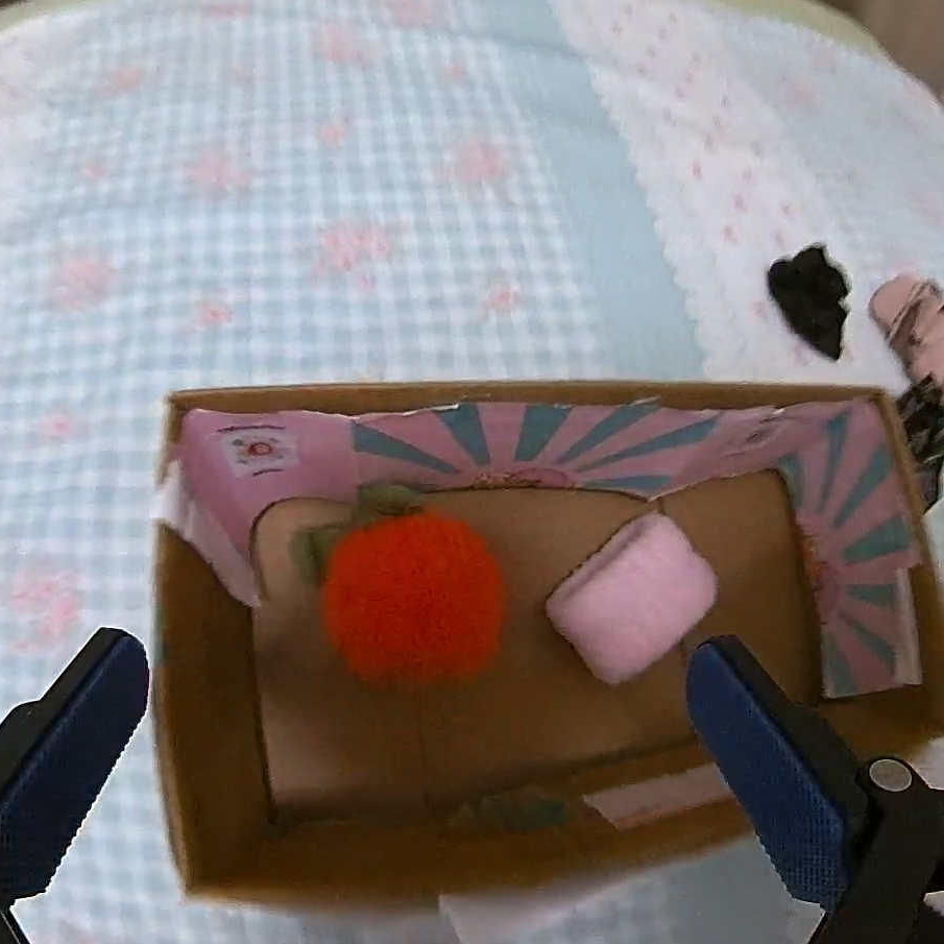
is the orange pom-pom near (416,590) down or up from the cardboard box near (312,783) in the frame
Up.
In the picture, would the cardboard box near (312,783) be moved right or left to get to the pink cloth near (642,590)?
Right.
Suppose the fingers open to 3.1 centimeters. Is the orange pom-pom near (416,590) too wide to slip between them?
Yes.
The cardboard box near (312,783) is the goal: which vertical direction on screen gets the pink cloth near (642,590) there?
Down.
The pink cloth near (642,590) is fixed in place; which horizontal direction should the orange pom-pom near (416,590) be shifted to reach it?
Right.
